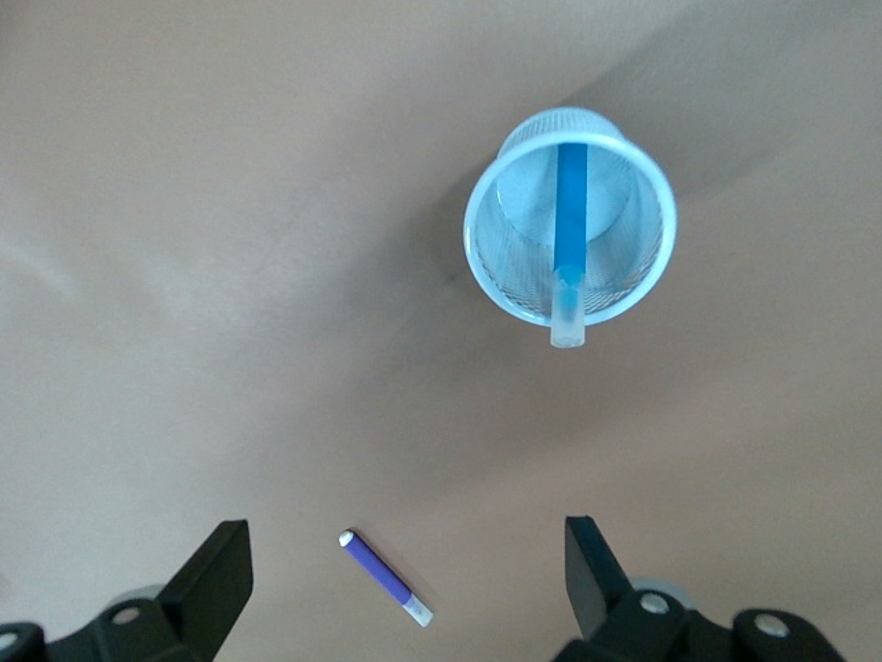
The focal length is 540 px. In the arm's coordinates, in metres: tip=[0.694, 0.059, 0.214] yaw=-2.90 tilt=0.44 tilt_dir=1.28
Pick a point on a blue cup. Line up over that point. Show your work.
Blue cup: at (483, 261)
Where the gripper would land: (500, 269)
Gap right in the picture: about 0.000 m
Gap up in the picture: about 0.039 m
Picture right, in the arm's axes = (cos(yaw), sin(yaw)) = (cos(-2.90), sin(-2.90)) = (-0.971, -0.239)
Picture up, in the arm's axes = (-sin(yaw), cos(yaw)) = (0.239, -0.971)
Move = gap right * picture right + gap up * picture up = 0.000 * (-0.971, -0.239) + 0.039 * (0.239, -0.971) = (0.009, -0.038) m
Target = tip + move = (0.694, 0.059) + (0.009, -0.038) = (0.703, 0.021) m
Length of the move = sqrt(0.009^2 + (-0.038)^2) = 0.039 m
Lined up before moving (within 0.02 m)? 0.039 >= 0.02, so no
